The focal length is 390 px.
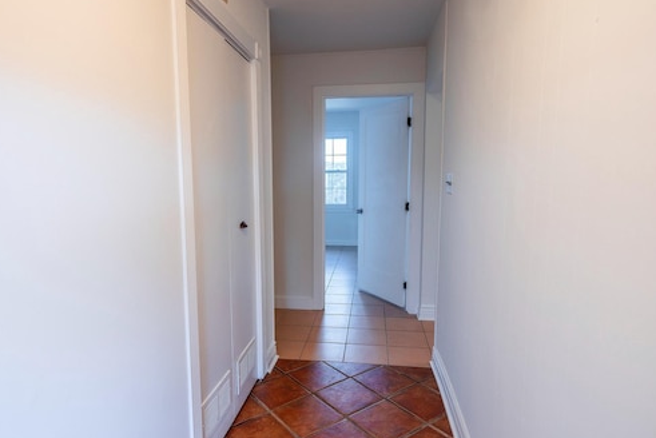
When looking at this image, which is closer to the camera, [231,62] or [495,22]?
[495,22]

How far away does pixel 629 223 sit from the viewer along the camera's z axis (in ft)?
2.45

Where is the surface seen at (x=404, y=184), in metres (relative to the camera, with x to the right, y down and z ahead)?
(0.72, -0.33, 3.82)

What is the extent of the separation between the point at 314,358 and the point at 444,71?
218cm

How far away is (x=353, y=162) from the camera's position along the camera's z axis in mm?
6909

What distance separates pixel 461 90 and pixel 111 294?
1.91 m

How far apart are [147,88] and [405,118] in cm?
288

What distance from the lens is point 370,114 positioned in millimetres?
4261

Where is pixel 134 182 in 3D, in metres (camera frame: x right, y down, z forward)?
(-0.58, -0.11, 1.15)

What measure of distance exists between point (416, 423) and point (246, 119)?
1933 millimetres

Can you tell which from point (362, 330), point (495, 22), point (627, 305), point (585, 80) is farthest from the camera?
point (362, 330)

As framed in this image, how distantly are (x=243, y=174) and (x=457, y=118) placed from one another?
1.24 metres

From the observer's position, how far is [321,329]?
3.41m

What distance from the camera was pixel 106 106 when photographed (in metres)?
1.03

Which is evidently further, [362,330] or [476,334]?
[362,330]

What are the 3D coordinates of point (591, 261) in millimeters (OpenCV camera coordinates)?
(556, 90, 858)

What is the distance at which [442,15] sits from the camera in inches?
106

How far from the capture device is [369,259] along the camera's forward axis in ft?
14.3

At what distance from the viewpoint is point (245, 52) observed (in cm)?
220

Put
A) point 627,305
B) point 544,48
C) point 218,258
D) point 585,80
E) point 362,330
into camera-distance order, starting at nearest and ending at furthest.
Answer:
point 627,305 → point 585,80 → point 544,48 → point 218,258 → point 362,330

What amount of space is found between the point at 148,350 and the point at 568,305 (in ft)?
3.94

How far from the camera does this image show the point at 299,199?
3.80 meters

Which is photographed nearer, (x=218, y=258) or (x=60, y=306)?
(x=60, y=306)
